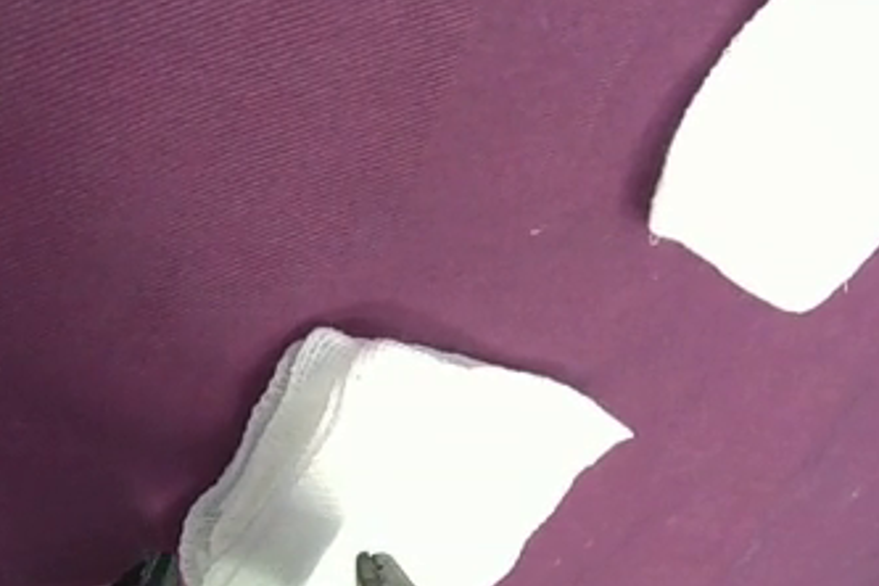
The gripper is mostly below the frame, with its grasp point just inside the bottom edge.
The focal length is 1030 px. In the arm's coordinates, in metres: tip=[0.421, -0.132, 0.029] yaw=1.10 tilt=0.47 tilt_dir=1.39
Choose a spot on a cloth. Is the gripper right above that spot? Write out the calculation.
Cloth: at (840, 109)
Where the gripper would land: (259, 547)
Gap right in the picture ≈ 0.102 m
Gap up in the picture ≈ 0.046 m
Picture right, in the arm's axes = (cos(yaw), sin(yaw)) = (cos(1.10), sin(1.10)) = (0.454, 0.891)
Picture up, in the arm's axes = (-sin(yaw), cos(yaw)) = (-0.891, 0.454)
Move = gap right · picture right + gap up · picture up = 0.102 · (0.454, 0.891) + 0.046 · (-0.891, 0.454) = (0.005, 0.112) m
Goal = tip + move = (0.421, -0.132) + (0.005, 0.112) = (0.426, -0.020) m
Length of the move = √(0.005² + 0.112²) = 0.112 m
Lined up (within 0.02 m)? 0.112 ≥ 0.02, so no
